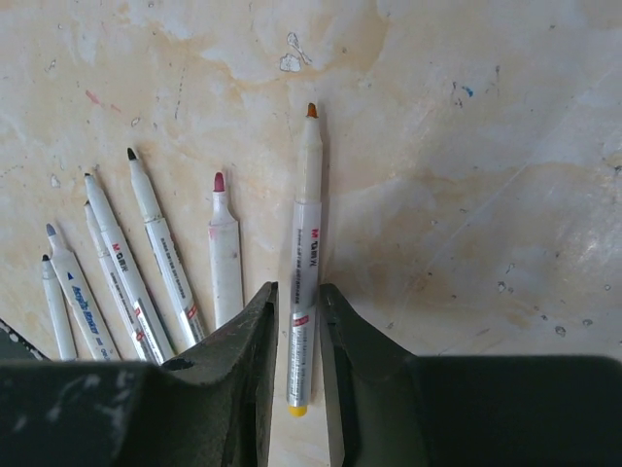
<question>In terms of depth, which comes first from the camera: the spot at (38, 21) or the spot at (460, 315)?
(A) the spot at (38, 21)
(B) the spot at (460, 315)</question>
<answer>(B) the spot at (460, 315)</answer>
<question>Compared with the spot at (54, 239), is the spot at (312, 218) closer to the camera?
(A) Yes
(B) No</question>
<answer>(A) Yes</answer>
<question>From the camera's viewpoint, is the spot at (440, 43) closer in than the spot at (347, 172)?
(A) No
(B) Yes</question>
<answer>(B) Yes</answer>
